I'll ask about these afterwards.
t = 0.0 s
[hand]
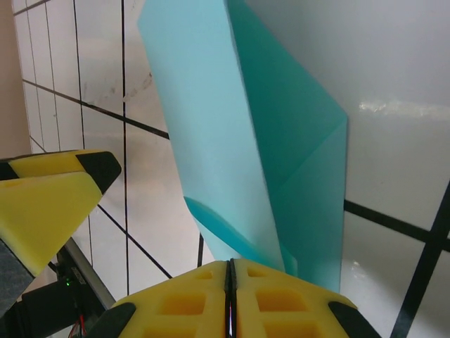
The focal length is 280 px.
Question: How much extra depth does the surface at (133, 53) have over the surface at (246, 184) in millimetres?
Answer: 93 millimetres.

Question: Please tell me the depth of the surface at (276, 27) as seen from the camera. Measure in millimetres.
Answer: 104 millimetres.

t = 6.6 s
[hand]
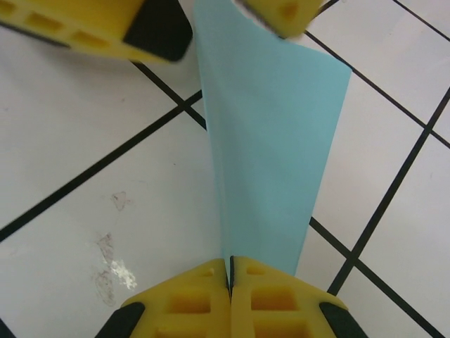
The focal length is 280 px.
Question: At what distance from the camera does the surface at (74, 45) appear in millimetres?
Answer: 91 millimetres.

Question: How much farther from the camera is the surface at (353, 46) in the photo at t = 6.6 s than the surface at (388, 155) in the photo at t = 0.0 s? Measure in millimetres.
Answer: 95 millimetres.

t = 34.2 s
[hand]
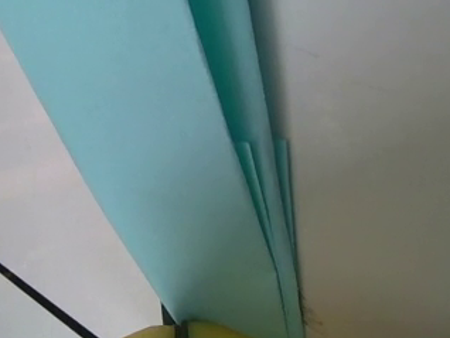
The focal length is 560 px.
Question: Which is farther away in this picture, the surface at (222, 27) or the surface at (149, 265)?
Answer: The surface at (149, 265).

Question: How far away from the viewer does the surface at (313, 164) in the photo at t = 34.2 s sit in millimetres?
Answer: 68 millimetres.

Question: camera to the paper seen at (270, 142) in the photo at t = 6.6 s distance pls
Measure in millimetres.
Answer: 130 millimetres.

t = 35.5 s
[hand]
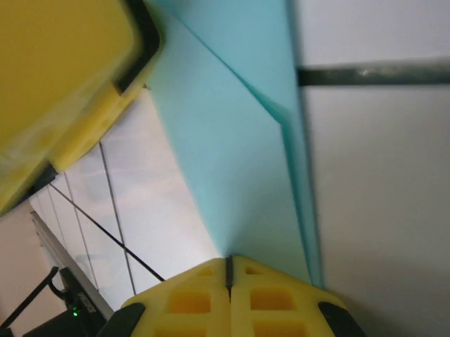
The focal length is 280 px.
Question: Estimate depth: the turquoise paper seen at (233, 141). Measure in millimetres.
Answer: 78 millimetres.

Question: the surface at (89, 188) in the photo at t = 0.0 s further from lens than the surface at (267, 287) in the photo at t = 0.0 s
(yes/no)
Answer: Yes.

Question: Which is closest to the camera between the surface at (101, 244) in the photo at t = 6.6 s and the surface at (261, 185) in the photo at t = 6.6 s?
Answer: The surface at (101, 244) in the photo at t = 6.6 s.

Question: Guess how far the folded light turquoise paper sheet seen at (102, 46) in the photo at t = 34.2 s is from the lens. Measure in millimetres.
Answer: 77 millimetres.

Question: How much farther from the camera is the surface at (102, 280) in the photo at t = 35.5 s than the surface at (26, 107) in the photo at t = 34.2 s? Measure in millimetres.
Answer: 140 millimetres.

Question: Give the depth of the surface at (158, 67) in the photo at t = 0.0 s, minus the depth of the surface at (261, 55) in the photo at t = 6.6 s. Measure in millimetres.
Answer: -21 millimetres.

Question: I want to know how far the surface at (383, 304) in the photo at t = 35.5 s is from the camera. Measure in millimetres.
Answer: 61 millimetres.

